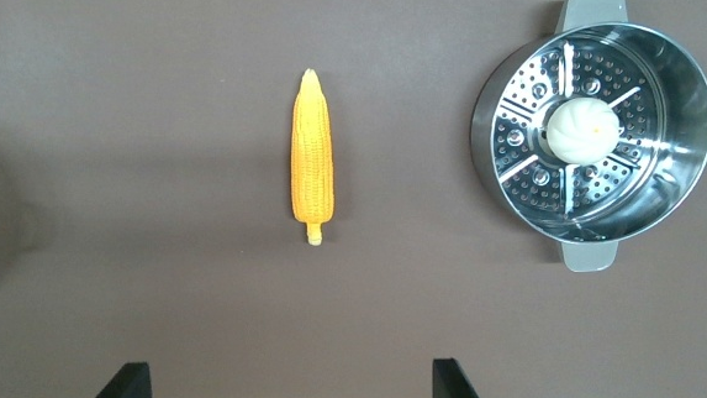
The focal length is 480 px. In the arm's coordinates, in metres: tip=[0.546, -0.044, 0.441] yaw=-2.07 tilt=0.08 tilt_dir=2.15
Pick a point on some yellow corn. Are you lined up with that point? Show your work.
Yellow corn: at (312, 147)
Where the gripper would land: (325, 180)
Offset right in the picture ≈ -0.015 m
Offset up in the picture ≈ 0.038 m
Picture right, in the arm's axes = (cos(yaw), sin(yaw)) = (cos(-2.07), sin(-2.07)) = (-0.479, -0.878)
Picture up, in the arm's axes = (-sin(yaw), cos(yaw)) = (0.878, -0.479)
Move = offset right * picture right + offset up * picture up = -0.015 * (-0.479, -0.878) + 0.038 * (0.878, -0.479) = (0.041, -0.005) m
New position = tip + move = (0.546, -0.044) + (0.041, -0.005) = (0.587, -0.049) m
Length of the move = sqrt(0.041^2 + (-0.005)^2) = 0.041 m
Lined up (within 0.02 m)? 0.041 >= 0.02, so no
